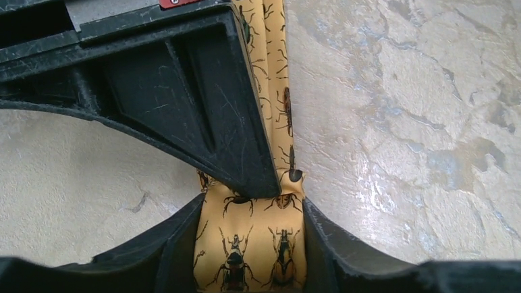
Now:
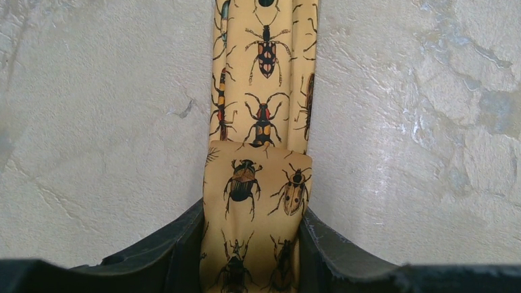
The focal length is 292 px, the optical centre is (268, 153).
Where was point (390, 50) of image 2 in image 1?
[334, 125]
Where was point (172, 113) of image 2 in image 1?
[125, 209]
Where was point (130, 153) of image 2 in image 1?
[76, 258]
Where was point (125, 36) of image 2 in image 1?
[81, 140]
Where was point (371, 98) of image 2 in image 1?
[324, 170]
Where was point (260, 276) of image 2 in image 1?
moved
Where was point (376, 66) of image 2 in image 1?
[324, 141]
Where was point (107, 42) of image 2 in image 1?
[62, 147]
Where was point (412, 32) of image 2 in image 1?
[350, 109]
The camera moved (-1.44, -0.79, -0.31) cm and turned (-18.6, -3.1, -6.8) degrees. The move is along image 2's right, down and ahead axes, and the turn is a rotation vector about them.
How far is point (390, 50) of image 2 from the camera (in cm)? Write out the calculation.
Match in image 1: (334, 125)
Lens distortion: small
Without the rotation = (334, 125) rotated by (18.6, 3.1, 6.8) degrees = (367, 32)
Parallax in x = 367 - 390 = -23 px
Pixels from centre = 367 - 268 = 99 px
Depth = (focal length * move right - pixels from centre * move ahead) / parallax = (292 * (-1.44) - 99 * (-0.31)) / (-23) = (-420.48 - (-30.69)) / (-23) = -389.79 / (-23) = 16.9 cm
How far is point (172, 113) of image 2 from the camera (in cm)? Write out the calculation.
Match in image 1: (125, 209)
Lens distortion: small
Without the rotation = (125, 209) rotated by (18.6, 3.1, 6.8) degrees = (144, 97)
Parallax in x = 144 - 172 = -28 px
Pixels from centre = 144 - 268 = -124 px
Depth = (focal length * move right - pixels from centre * move ahead) / parallax = (292 * (-1.44) - (-124) * (-0.31)) / (-28) = (-420.48 - 38.44) / (-28) = -458.92 / (-28) = 16.4 cm
